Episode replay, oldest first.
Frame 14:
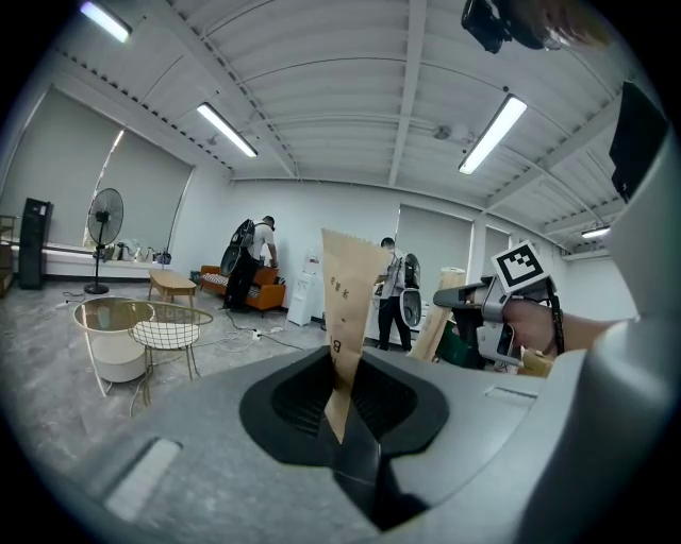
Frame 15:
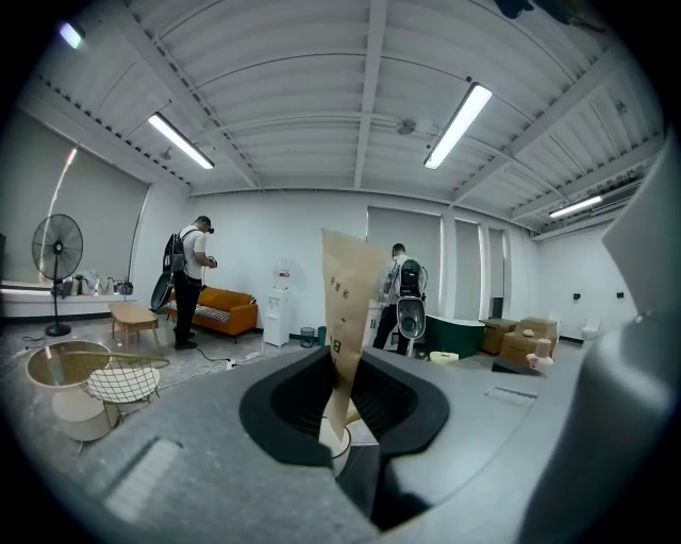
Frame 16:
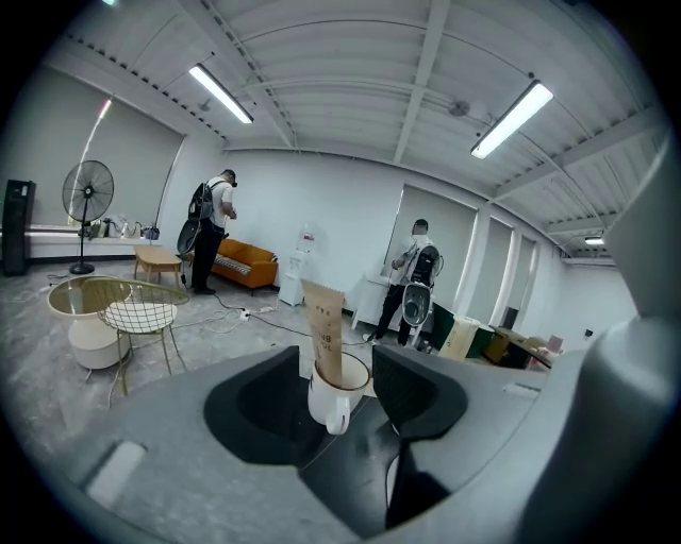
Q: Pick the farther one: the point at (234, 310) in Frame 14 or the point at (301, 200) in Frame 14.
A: the point at (301, 200) in Frame 14
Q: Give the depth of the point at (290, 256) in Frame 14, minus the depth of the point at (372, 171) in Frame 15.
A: 0.67m
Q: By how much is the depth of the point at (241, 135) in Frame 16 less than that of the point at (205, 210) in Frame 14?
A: 0.49m
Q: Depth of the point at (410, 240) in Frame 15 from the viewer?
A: approx. 2.98m
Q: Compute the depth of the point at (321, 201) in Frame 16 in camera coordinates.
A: approx. 2.81m
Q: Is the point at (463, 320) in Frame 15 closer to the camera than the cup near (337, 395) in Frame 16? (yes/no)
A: no
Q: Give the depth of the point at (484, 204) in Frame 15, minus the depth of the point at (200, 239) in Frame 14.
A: -0.50m
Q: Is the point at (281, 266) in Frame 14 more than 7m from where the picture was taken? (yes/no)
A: no
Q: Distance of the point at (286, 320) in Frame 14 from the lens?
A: approx. 2.67m
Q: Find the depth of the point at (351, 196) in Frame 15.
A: approx. 2.96m
